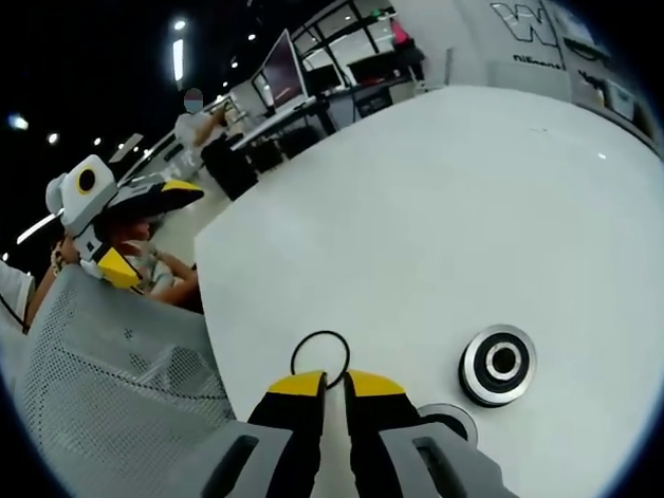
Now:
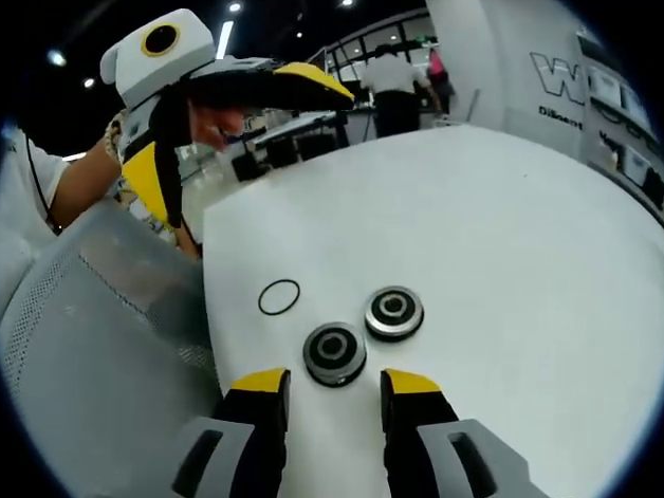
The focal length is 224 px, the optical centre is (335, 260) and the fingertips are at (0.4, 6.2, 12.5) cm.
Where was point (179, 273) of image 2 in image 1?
[179, 334]
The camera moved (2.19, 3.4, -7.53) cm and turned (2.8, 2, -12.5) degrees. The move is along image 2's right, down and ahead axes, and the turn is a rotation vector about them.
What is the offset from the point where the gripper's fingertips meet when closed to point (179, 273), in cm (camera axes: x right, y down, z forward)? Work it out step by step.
In image 1: (179, 334)
Lens distortion: too large to triangulate
Estimated depth ≈ 24.9 cm
Right of the camera ≈ -21.2 cm
Down from the camera ≈ 1.7 cm
From the fingertips = (right, down, depth) - fingertips = (-21.2, 1.7, 24.9) - (0.4, 6.2, 12.5) = (-21.6, -4.5, 12.4) cm
Between the fingers? no
